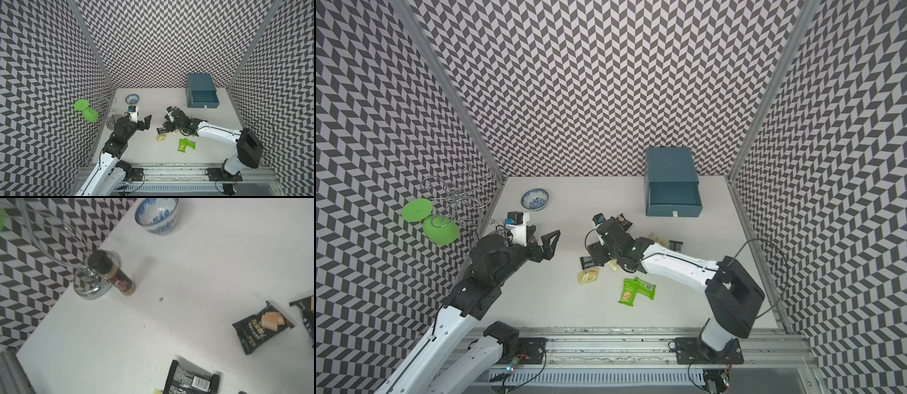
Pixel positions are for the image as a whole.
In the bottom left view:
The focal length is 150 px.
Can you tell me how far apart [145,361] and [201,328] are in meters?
0.130

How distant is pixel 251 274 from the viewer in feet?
0.925

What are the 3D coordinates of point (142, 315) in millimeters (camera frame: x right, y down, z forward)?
(-31, 44, 344)

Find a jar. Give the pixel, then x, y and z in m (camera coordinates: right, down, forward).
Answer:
(111, 275), at (-0.098, -0.040, 0.348)

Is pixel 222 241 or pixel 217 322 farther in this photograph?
pixel 222 241

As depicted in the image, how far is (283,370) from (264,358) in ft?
0.090

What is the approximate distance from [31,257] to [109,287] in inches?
8.69

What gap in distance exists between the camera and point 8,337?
18.89 inches

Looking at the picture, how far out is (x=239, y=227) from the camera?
0.351 m

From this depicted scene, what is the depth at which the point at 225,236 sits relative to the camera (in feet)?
1.160

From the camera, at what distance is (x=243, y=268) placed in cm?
29.5

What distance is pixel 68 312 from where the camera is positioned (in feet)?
1.539

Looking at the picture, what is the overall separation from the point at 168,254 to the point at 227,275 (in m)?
0.162

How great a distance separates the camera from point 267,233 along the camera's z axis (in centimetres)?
31.3

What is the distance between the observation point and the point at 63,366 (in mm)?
374

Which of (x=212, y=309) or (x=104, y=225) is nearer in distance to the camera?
(x=212, y=309)

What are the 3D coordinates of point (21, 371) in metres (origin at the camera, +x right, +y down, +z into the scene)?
(-0.365, 0.194, 0.428)

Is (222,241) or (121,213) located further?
(121,213)
